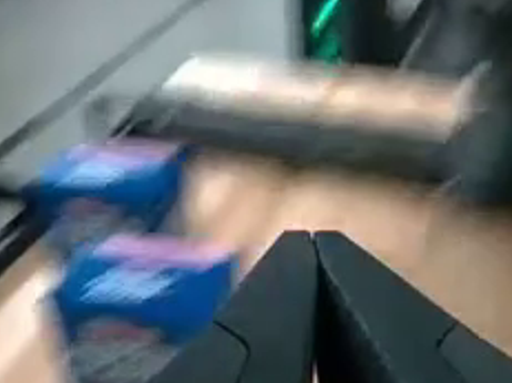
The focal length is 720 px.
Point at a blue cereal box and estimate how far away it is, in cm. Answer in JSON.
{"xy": [147, 282], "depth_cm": 30.1}
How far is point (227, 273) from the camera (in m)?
0.30
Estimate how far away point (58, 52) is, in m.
2.99
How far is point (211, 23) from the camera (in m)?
3.09
